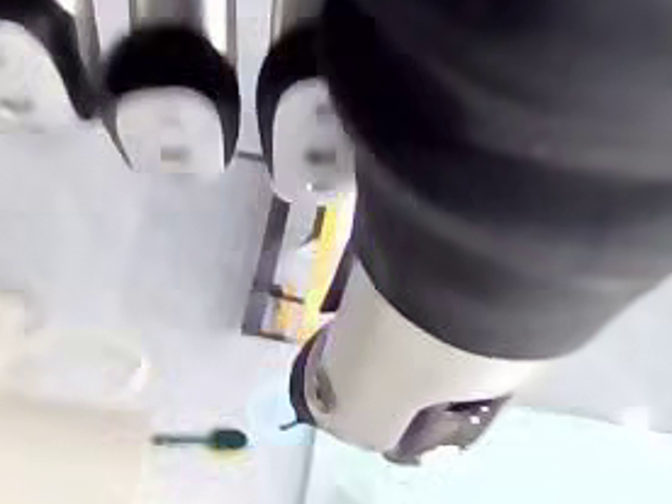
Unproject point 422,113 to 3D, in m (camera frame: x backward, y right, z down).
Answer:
(-0.069, 0.008, -0.013)

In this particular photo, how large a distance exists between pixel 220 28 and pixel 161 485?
2.129ft

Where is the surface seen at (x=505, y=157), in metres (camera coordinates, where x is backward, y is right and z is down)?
(-0.072, 0.016, -0.009)

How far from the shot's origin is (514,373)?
18.6 centimetres

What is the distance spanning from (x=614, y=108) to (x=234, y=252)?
0.69 meters

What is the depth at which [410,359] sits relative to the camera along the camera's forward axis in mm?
180

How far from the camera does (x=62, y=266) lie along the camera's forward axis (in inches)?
26.88

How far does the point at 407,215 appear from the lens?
3.40 inches

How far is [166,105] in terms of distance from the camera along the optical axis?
11.7 cm

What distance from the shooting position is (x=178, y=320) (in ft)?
2.34

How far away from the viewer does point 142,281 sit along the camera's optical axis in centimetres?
70.5

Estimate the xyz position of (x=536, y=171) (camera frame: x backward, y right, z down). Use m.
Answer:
(-0.073, 0.020, -0.008)

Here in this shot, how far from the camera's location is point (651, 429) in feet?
2.64

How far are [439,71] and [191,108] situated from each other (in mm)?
66

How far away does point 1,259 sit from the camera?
66.6 centimetres
